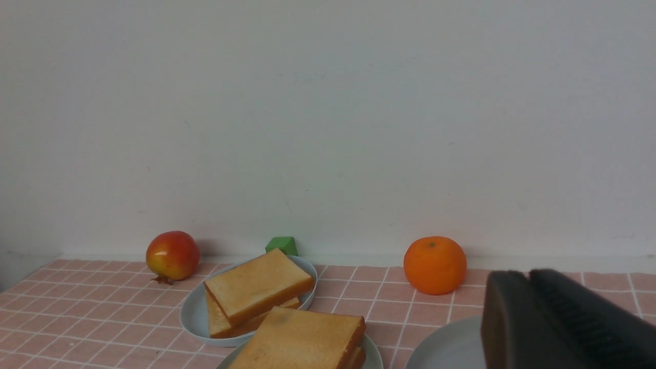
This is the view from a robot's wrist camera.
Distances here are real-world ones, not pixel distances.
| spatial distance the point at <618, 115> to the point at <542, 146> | 8.1 cm |
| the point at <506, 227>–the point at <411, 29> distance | 27.7 cm |
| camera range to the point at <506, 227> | 60.4 cm |
